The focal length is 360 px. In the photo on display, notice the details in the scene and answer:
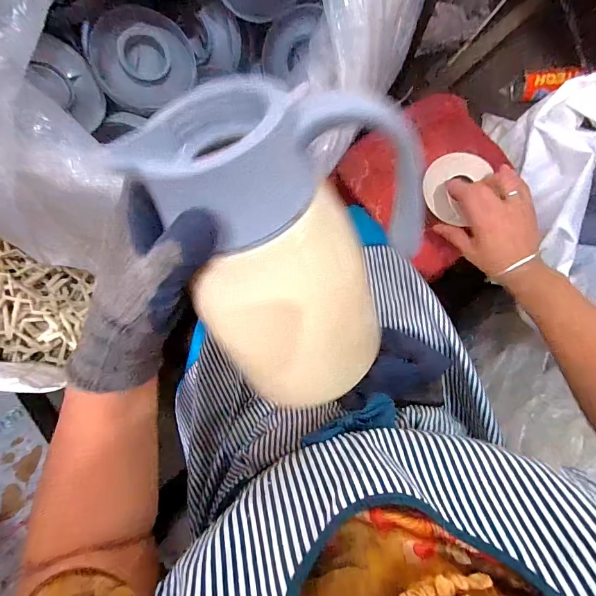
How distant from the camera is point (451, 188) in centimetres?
44.9

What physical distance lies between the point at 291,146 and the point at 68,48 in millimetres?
520

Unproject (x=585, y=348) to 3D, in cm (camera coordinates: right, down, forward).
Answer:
(28.6, 5.0, 36.2)

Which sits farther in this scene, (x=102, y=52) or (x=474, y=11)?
(x=474, y=11)

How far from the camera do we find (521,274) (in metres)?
0.404

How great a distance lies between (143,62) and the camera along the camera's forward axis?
498 mm

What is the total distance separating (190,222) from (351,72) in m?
0.302

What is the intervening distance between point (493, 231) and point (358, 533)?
1.177ft

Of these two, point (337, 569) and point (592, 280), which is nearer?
point (337, 569)

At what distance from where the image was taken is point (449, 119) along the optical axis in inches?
20.21

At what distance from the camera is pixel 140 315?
0.698 ft

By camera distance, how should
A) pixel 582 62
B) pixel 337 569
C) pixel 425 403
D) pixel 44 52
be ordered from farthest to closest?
pixel 582 62 > pixel 44 52 > pixel 425 403 > pixel 337 569

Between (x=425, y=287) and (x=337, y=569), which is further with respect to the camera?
(x=425, y=287)

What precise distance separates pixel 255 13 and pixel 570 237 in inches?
21.07

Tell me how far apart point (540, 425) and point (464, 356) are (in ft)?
0.786

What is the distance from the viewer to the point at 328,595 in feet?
0.654

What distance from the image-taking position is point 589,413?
0.363 m

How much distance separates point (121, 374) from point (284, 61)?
0.521m

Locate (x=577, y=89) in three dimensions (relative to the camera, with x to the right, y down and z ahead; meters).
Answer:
(0.337, -0.253, 0.436)

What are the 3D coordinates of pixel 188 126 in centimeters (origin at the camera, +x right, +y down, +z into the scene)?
(-6.3, -9.8, 20.1)

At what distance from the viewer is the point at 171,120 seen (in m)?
0.199

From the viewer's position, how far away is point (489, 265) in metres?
0.436

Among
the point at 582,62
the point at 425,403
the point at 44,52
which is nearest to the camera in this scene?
the point at 425,403
